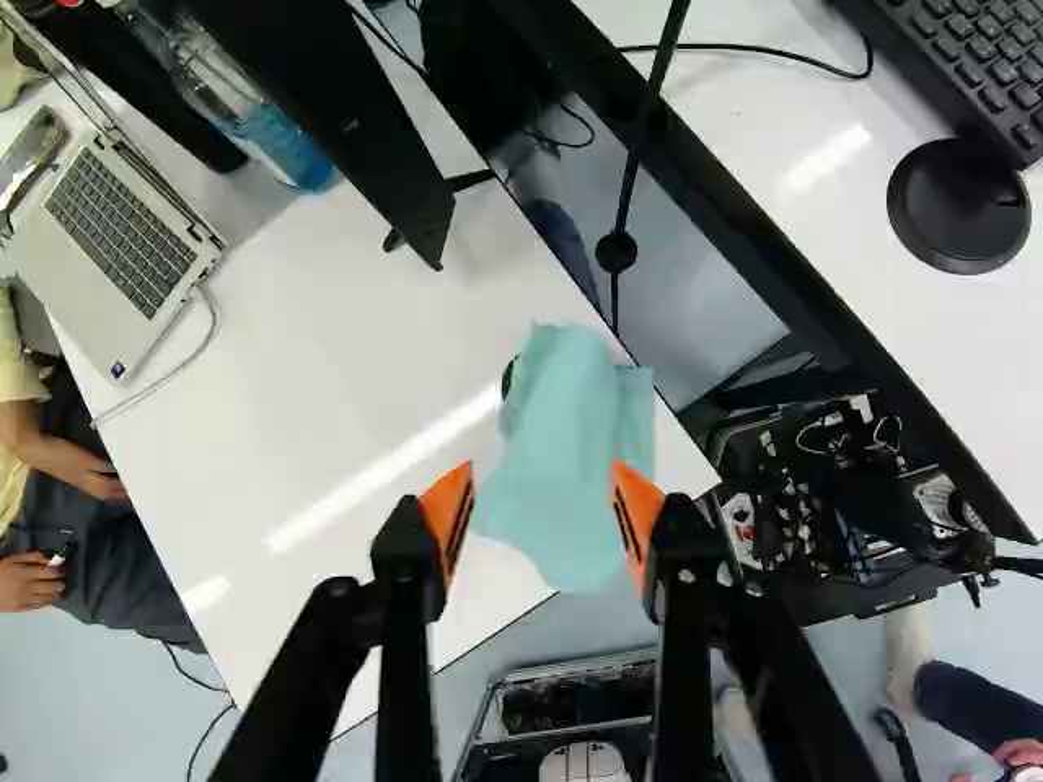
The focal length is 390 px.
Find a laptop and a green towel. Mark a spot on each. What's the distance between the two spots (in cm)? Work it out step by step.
Laptop: pixel (110, 248), depth: about 48.7 cm
Green towel: pixel (577, 414), depth: about 38.2 cm
Difference across the image: about 63.0 cm
Depth difference = 48.7 - 38.2 = 10.5 cm
Straight-line distance = sqrt(difference across the image^2 + depth difference^2) = sqrt(63.0^2 + 10.5^2) = 63.9 cm
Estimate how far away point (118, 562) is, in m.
0.662
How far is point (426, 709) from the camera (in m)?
0.089
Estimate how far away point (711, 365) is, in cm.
115.7
